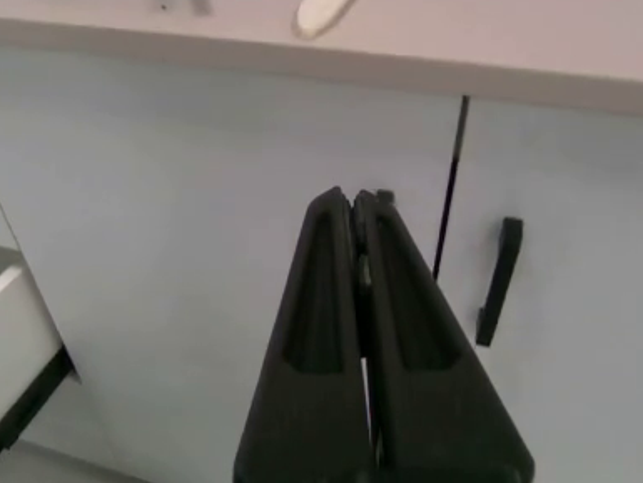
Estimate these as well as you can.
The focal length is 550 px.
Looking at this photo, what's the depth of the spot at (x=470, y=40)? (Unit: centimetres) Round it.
approximately 30 cm
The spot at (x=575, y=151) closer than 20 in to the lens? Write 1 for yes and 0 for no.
1
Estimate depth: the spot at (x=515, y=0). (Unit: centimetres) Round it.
approximately 36 cm
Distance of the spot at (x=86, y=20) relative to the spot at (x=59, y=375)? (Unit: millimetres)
approximately 463 mm
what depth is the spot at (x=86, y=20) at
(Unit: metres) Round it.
approximately 0.33 m
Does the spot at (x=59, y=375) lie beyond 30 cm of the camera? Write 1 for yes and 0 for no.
1
